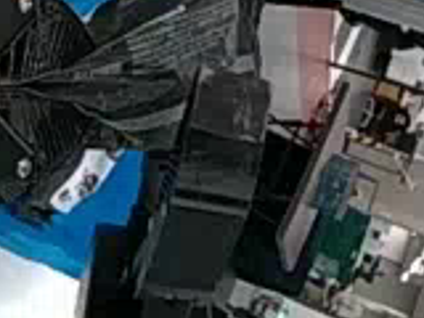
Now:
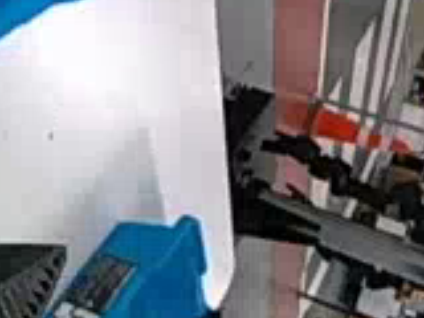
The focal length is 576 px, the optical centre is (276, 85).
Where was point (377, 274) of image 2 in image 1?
[404, 34]
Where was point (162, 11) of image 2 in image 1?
out of view
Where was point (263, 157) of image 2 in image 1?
out of view
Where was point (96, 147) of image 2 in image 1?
out of view
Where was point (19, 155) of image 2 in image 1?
out of view
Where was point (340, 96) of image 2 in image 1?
out of view
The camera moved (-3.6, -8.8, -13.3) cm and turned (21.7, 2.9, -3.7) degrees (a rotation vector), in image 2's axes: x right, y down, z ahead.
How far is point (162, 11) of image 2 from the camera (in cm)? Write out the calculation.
In image 1: out of view, so can't triangulate
Estimated depth ≈ 54.4 cm
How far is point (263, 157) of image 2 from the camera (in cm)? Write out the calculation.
In image 1: out of view, so can't triangulate
Estimated depth ≈ 228.5 cm
